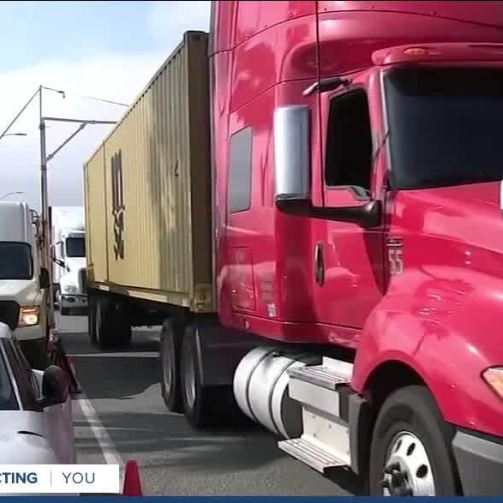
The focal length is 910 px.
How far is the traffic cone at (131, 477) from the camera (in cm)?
456.2
